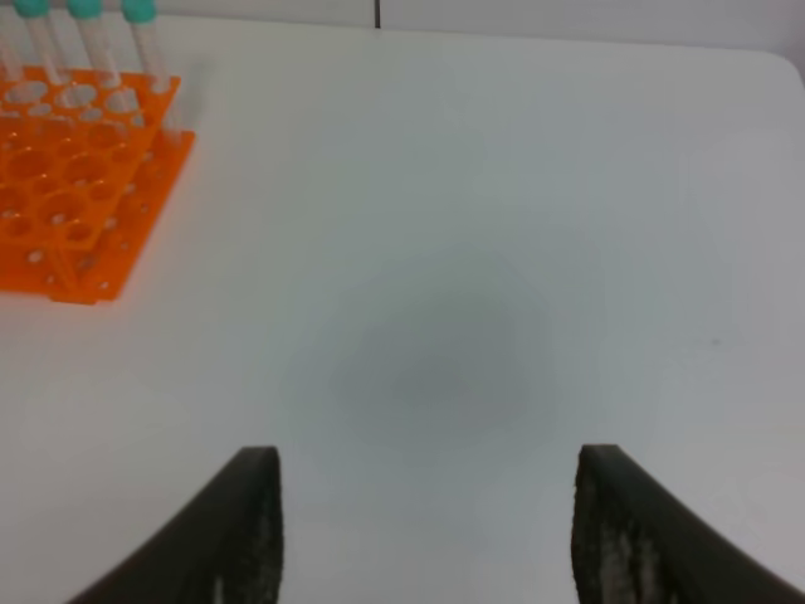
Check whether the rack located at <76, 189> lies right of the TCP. No
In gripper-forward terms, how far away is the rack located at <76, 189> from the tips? About 340mm
